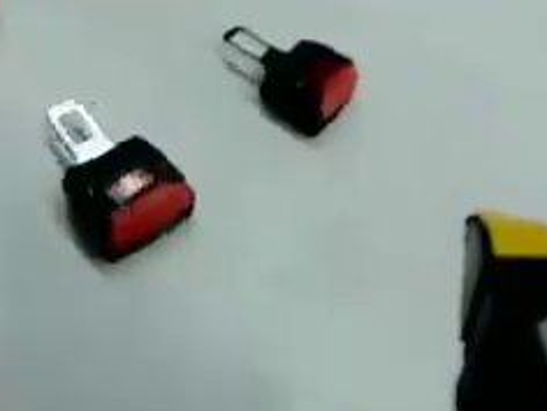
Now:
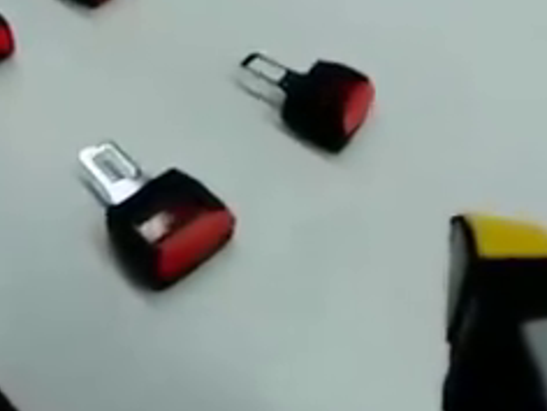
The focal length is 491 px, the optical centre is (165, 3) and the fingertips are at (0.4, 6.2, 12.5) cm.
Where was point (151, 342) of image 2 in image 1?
[103, 317]
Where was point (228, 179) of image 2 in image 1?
[194, 153]
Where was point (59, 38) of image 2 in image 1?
out of view
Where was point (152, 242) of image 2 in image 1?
[108, 210]
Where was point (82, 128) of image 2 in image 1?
[55, 88]
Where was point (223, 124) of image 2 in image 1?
[200, 96]
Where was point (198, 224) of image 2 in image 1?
[156, 195]
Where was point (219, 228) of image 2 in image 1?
[177, 202]
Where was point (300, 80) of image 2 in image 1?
[281, 58]
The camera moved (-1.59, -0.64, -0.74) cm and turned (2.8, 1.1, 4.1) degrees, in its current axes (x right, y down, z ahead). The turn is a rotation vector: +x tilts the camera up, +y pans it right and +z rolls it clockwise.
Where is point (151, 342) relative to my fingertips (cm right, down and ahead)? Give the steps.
In image 1: (103, 317)
Lens distortion: too large to triangulate
Depth ≈ 18.2 cm
Right of the camera ≈ -0.6 cm
Down from the camera ≈ 15.2 cm
Offset = (right, down, depth) - fingertips = (-0.6, 15.2, 18.2) - (0.4, 6.2, 12.5) = (-1.0, 9.0, 5.7) cm
Would the fingertips close on that exact spot? no
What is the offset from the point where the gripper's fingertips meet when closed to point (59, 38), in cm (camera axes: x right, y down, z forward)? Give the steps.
In image 1: out of view, so can't triangulate
Depth ≈ 35.4 cm
Right of the camera ≈ -7.8 cm
Down from the camera ≈ 2.6 cm
Offset = (right, down, depth) - fingertips = (-7.8, 2.6, 35.4) - (0.4, 6.2, 12.5) = (-8.2, -3.6, 22.9) cm
Would the fingertips close on that exact spot? no
